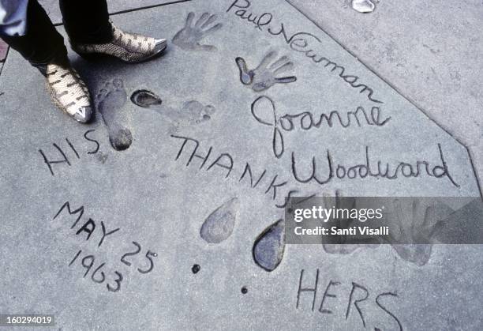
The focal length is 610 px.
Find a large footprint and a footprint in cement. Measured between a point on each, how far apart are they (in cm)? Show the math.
Large footprint: at (111, 113), depth ≈ 182.1 cm
Footprint in cement: at (174, 114), depth ≈ 181.9 cm
Offset across the image ≈ 19.0 cm
Depth offset = 182.1 - 181.9 = 0.2 cm
Straight-line distance = sqrt(offset across the image^2 + depth offset^2) = sqrt(19.0^2 + 0.2^2) = 19.0 cm
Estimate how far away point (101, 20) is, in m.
1.769
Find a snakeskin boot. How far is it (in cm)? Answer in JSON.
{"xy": [124, 47], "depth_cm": 186.4}
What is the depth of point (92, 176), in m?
1.717
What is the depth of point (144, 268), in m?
1.594
